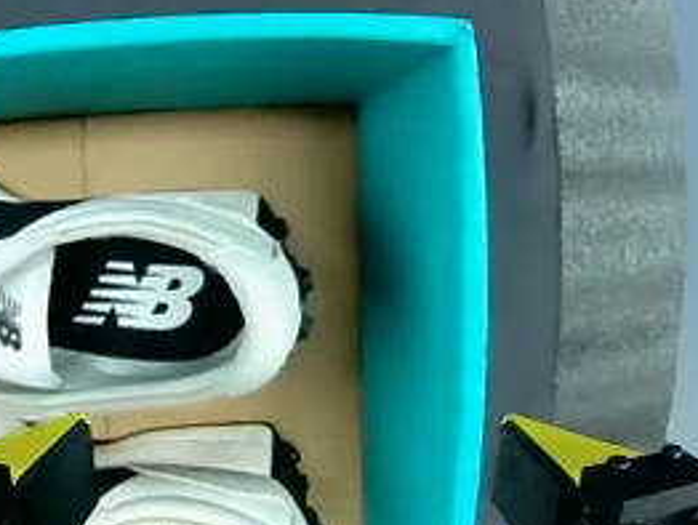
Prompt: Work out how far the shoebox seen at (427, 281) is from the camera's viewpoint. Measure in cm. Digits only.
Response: 20.9

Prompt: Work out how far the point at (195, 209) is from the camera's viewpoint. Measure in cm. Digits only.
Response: 20.6

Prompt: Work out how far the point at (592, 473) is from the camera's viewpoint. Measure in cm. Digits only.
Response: 8.0

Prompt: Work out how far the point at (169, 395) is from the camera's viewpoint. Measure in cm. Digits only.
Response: 20.7

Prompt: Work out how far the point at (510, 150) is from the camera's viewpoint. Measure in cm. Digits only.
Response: 32.3

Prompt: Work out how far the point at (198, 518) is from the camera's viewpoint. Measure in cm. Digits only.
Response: 21.9

